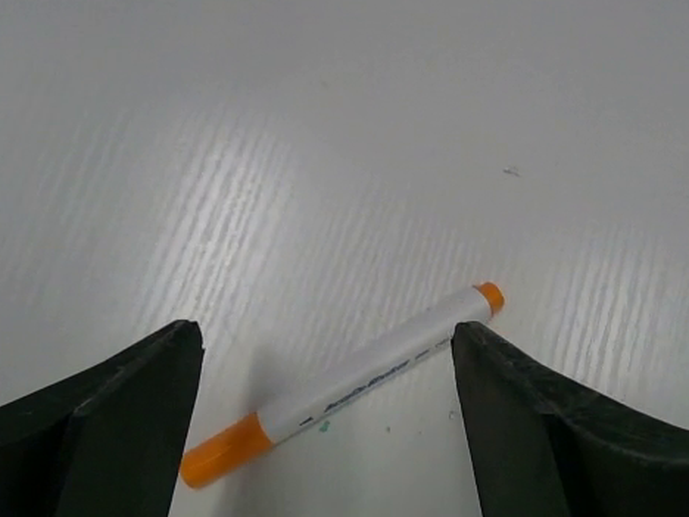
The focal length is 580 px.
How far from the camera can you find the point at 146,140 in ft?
0.679

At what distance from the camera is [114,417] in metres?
0.095

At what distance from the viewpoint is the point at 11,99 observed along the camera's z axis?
208 millimetres

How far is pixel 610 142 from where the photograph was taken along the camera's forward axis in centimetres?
21.3

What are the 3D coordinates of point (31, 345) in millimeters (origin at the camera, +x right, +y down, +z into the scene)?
(-105, 29, 193)

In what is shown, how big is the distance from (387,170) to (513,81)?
5.9 cm

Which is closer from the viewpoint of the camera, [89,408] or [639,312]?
[89,408]

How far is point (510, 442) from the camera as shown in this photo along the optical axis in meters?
0.096

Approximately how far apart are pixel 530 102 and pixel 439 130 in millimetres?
37

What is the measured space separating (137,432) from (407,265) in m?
0.118

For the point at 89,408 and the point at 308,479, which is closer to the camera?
the point at 89,408

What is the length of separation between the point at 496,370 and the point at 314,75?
0.145 m

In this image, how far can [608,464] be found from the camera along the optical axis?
0.060m

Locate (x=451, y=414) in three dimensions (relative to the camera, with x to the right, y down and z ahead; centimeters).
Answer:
(3.6, 5.3, 19.3)

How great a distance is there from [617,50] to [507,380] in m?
0.175

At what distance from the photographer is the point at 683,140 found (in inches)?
8.42

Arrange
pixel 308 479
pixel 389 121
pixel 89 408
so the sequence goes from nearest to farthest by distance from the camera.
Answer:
1. pixel 89 408
2. pixel 308 479
3. pixel 389 121

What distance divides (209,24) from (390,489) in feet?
0.585

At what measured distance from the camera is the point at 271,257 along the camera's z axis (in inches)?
7.91

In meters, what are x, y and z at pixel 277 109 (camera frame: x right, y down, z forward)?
(-0.024, -0.054, 0.211)

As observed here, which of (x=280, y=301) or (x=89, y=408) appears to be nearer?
(x=89, y=408)

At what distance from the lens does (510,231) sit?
0.205 meters

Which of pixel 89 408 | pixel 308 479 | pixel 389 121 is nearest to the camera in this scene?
pixel 89 408
